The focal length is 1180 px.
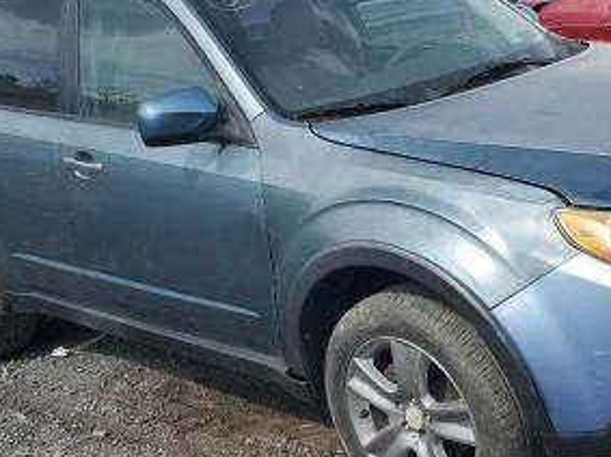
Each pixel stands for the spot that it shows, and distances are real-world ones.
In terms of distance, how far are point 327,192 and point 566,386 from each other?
966 millimetres

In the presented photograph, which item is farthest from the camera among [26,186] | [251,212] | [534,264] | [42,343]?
[42,343]

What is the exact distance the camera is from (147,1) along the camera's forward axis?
172 inches

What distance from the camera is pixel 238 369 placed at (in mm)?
4252

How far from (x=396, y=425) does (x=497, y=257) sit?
28.7 inches

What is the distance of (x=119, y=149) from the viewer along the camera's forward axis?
4363mm

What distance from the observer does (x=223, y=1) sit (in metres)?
4.26

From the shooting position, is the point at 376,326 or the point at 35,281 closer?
the point at 376,326

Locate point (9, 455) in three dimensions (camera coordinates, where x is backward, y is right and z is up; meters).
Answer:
(-4.68, -1.16, -0.89)

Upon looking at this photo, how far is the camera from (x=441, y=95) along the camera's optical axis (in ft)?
13.0

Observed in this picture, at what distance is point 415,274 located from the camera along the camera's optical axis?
3.38m

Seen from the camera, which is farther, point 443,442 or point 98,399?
point 98,399

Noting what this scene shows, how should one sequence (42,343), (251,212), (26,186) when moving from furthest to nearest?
(42,343) > (26,186) > (251,212)

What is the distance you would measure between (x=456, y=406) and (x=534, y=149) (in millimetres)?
781

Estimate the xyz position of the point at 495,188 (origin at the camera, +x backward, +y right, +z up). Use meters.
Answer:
(-3.28, 0.53, 0.11)

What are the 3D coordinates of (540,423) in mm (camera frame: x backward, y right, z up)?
(-3231, 646, -536)

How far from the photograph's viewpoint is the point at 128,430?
15.7 ft

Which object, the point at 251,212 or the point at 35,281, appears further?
the point at 35,281

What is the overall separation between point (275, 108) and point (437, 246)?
34.8 inches

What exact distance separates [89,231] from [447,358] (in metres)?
1.78

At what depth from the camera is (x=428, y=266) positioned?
3330 mm

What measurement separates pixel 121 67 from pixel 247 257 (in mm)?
1036

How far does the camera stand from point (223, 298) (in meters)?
4.10
